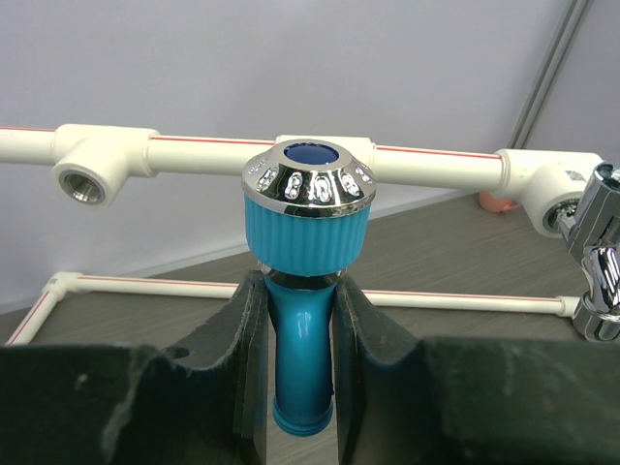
Taking depth into account, what's the distance between the blue-handled faucet located at x=308, y=218 and the spot at pixel x=215, y=204? 62.0 centimetres
Quick one: depth of the white tee socket located at x=360, y=148? 24.8 centimetres
Camera-to-spot at pixel x=133, y=117 range? 54.7 centimetres
Say how far the spot at pixel x=133, y=117 is from the white tee socket located at x=360, y=148. 43.1 centimetres
Looking at this photo, would you say the spot at pixel x=571, y=239 is nearer to the camera than the blue-handled faucet located at x=308, y=218? (yes/no) No
Of the two, the spot at pixel x=331, y=133 and the spot at pixel x=396, y=191, which is closest to the camera? The spot at pixel x=331, y=133
Relative to the camera, is the spot at pixel x=102, y=195 farther off than the spot at pixel x=205, y=360? (yes/no) Yes
What's the depth of the spot at pixel x=215, y=204 in this frame? 69.2 centimetres
